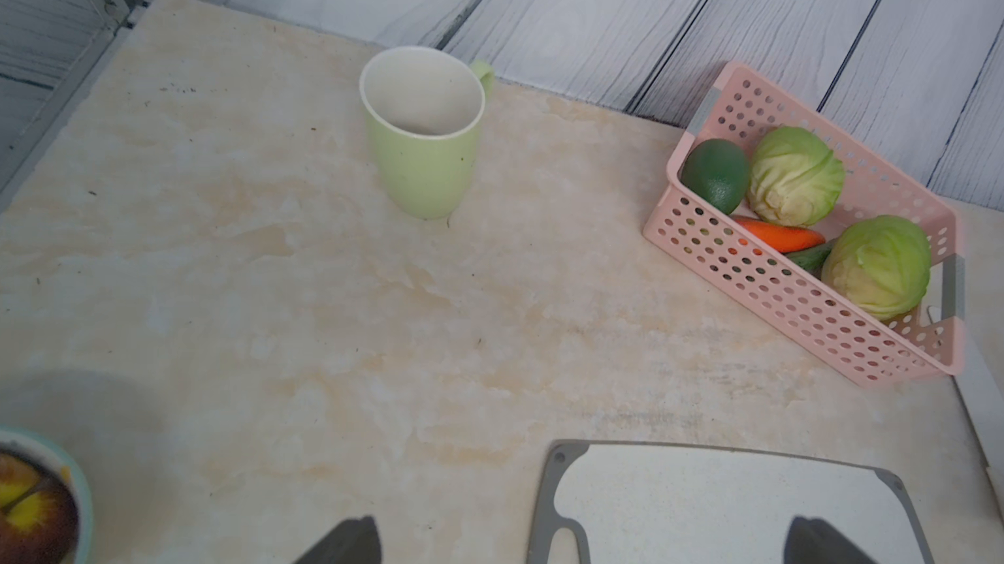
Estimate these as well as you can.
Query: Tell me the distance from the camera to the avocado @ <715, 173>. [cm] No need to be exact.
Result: Approx. 40 cm.
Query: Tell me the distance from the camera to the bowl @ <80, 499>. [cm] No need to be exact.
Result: Approx. 20 cm.
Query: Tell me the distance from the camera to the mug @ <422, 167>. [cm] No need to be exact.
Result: Approx. 30 cm.
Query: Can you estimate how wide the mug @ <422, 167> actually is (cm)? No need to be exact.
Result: Approx. 7 cm.
